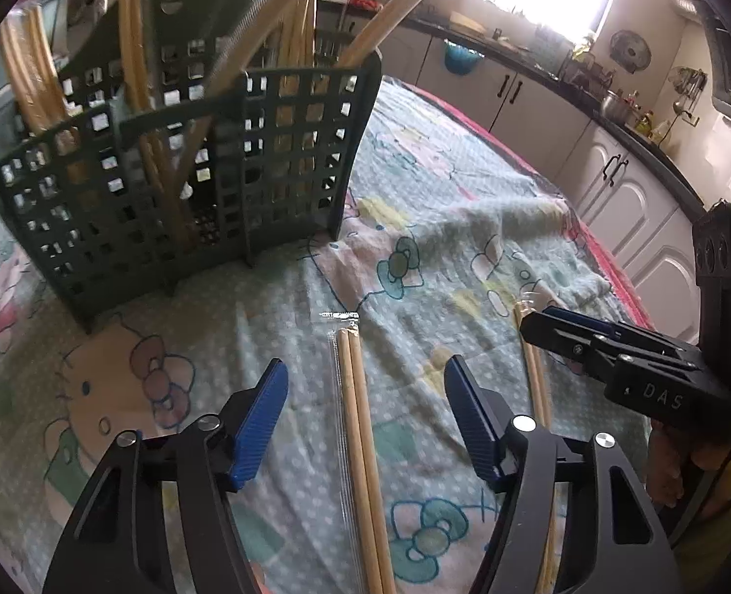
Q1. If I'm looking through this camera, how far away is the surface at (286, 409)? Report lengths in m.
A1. Approx. 0.120 m

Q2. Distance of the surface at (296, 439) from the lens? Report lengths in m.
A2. Approx. 0.113 m

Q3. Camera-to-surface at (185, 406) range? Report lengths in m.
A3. Approx. 0.107 m

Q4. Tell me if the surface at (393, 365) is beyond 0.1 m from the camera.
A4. Yes

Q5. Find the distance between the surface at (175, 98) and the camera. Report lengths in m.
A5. Approx. 0.117 m

